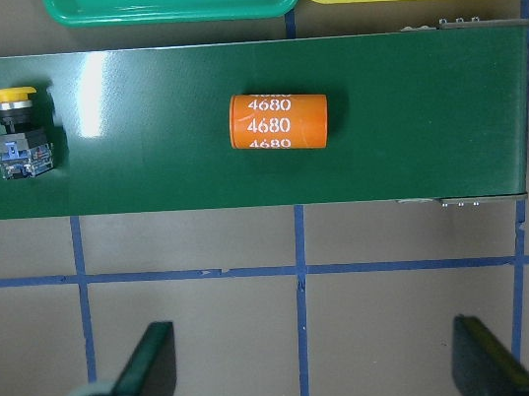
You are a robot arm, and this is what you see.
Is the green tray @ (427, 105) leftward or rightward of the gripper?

right

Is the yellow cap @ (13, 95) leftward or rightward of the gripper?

left

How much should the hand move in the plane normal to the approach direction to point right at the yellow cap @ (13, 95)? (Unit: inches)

left: 9.6, up: 3.6

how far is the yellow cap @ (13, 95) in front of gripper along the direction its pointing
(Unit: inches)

9.9

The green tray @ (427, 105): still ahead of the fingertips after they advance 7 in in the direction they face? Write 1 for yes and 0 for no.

1

